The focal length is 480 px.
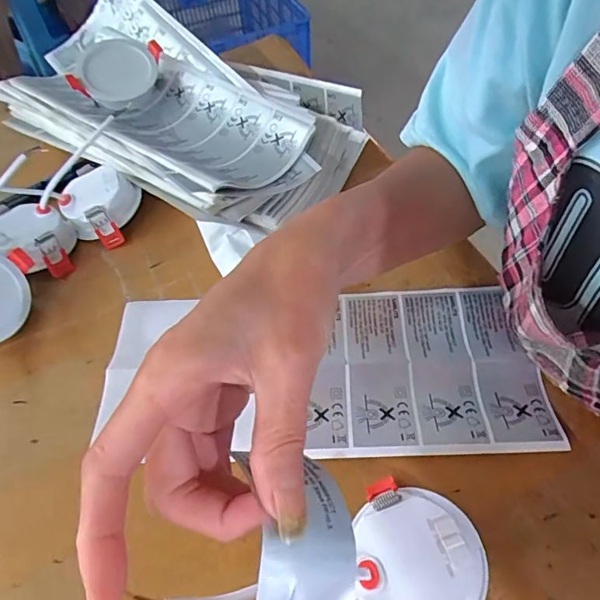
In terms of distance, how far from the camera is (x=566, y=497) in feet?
0.900

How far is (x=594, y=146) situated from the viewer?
197mm

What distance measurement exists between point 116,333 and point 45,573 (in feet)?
0.525

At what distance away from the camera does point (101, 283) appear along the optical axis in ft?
1.305

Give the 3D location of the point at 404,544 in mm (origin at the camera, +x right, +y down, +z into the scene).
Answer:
(53, 124, 243)

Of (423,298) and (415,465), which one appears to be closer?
(415,465)

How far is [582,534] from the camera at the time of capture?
265 millimetres

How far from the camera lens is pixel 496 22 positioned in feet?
0.778

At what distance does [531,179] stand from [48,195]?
37.3 cm

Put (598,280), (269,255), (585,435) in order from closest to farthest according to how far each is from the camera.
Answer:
(269,255)
(598,280)
(585,435)

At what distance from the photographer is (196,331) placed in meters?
0.165

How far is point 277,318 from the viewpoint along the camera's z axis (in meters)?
0.174

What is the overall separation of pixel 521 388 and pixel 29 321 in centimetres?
36.0

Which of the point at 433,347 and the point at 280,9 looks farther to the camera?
the point at 280,9

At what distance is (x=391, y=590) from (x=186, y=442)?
135 mm

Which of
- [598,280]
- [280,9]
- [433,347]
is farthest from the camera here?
[280,9]

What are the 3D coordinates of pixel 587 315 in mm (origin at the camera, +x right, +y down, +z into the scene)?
(135, 8, 227)

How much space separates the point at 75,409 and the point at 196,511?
196 mm

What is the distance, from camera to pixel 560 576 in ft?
0.837

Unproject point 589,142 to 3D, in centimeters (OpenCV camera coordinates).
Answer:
(11.9, -6.5, 19.8)

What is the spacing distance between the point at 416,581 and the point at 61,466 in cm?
22.2

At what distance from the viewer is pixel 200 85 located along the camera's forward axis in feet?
1.520

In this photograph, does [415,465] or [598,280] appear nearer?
[598,280]
